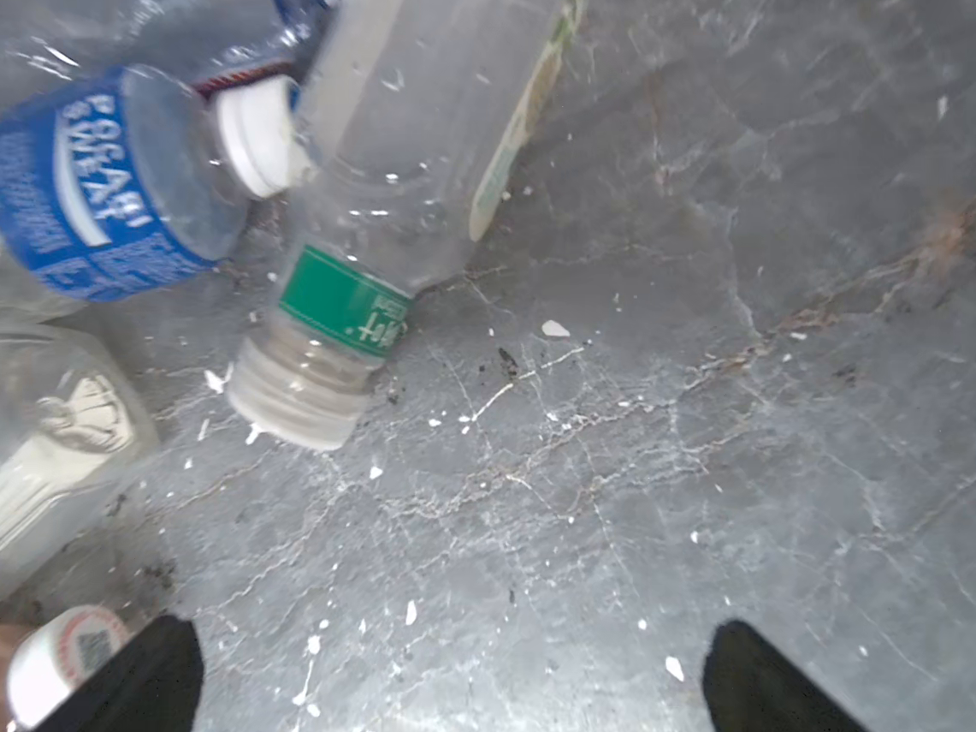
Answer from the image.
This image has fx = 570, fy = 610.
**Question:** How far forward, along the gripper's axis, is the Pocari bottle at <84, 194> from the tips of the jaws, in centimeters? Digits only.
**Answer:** 10

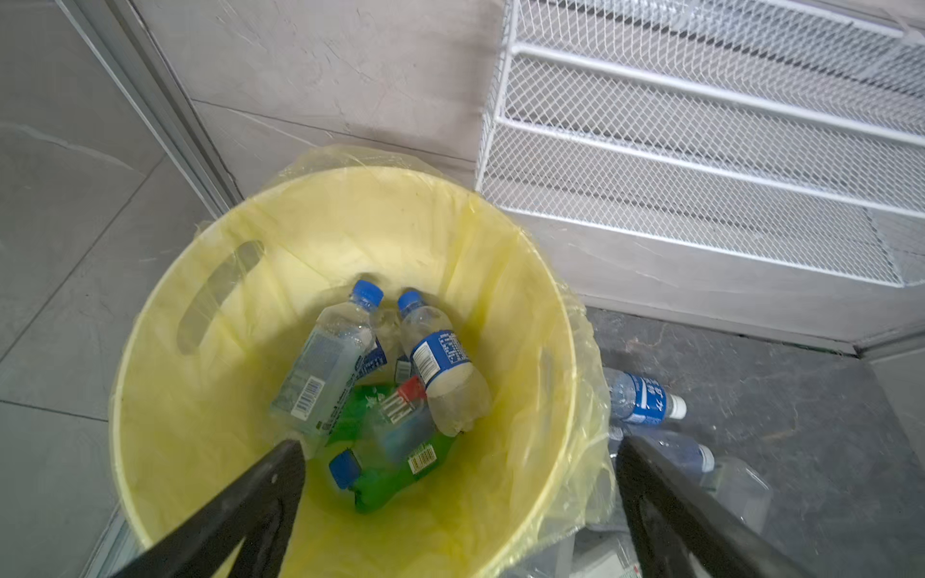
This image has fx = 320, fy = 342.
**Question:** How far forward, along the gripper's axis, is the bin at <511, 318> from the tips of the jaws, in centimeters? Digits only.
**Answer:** 18

